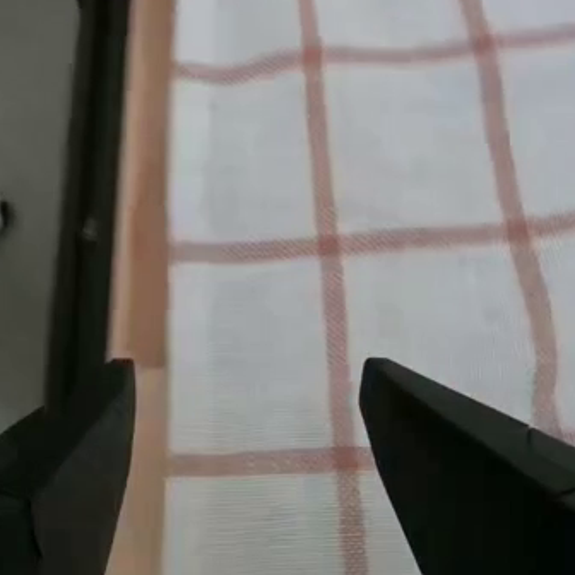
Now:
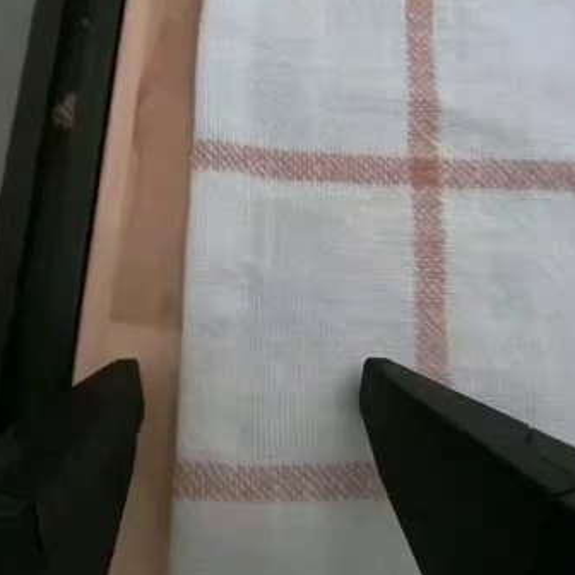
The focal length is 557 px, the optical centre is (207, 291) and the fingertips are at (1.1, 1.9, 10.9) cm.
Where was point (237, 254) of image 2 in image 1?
[201, 317]
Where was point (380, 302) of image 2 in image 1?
[301, 340]
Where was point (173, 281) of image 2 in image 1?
[162, 340]
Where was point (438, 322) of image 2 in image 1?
[343, 350]
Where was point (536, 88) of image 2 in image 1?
[405, 175]
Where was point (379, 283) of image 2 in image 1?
[299, 327]
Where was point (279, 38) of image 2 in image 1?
[222, 166]
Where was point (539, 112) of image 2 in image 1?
[409, 192]
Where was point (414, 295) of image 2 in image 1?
[325, 333]
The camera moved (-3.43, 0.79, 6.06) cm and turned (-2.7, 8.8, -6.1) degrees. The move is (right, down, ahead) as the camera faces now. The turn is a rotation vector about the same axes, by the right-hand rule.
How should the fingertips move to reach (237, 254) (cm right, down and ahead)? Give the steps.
Match in image 1: (201, 317)
Lens distortion: small
Without the rotation = (201, 317) rotated by (2.7, -8.8, 6.1) degrees = (113, 286)
Shift in x = 113 - 237 = -124 px
Pixels from centre = 113 - 207 = -94 px
Depth = (focal length · move right - pixels from centre · move ahead) / shift = (557 · (-3.43) - (-94) · 6.06) / (-124) = (-1910.51 - (-569.64)) / (-124) = -1340.87 / (-124) = 10.8 cm
Right of the camera = (x - centre x) · depth / focal length = (237 - 207) · 10.8 / 557 = 0.6 cm
Down from the camera = (y - centre y) · depth / focal length = (254 - 291) · 10.8 / 557 = -0.7 cm
Offset = (right, down, depth) - fingertips = (0.6, -0.7, 10.8) - (1.1, 1.9, 10.9) = (-0.5, -2.6, -0.1) cm
Between the fingers? no
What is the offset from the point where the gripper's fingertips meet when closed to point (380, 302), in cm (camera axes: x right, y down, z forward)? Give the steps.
Match in image 1: (301, 340)
Lens distortion: small
Without the rotation = (301, 340) rotated by (2.7, -8.8, 6.1) degrees = (210, 318)
Shift in x = 210 - 380 = -170 px
Pixels from centre = 210 - 207 = 3 px
Depth = (focal length · move right - pixels from centre · move ahead) / shift = (557 · (-3.43) - 3 · 6.06) / (-170) = (-1910.51 - 18.18) / (-170) = -1928.69 / (-170) = 11.3 cm
Right of the camera = (x - centre x) · depth / focal length = (380 - 207) · 11.3 / 557 = 3.5 cm
Down from the camera = (y - centre y) · depth / focal length = (302 - 291) · 11.3 / 557 = 0.2 cm
Offset = (right, down, depth) - fingertips = (3.5, 0.2, 11.3) - (1.1, 1.9, 10.9) = (2.4, -1.7, 0.4) cm
Between the fingers? maybe
